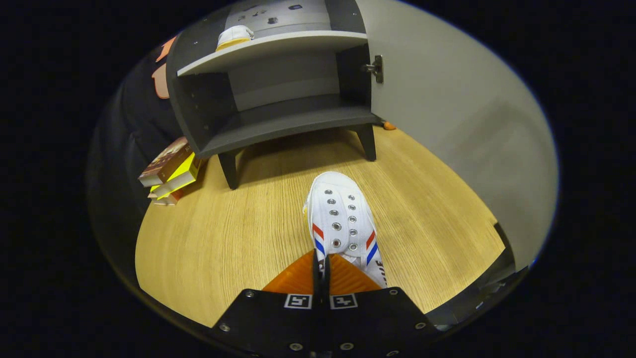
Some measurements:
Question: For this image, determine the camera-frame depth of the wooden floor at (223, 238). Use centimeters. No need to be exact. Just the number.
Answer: 23

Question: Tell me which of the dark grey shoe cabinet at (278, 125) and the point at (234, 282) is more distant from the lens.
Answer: dark grey shoe cabinet at (278, 125)

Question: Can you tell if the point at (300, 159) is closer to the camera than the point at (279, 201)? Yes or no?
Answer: no

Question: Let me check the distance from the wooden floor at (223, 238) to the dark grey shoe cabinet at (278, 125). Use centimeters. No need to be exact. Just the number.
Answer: 25

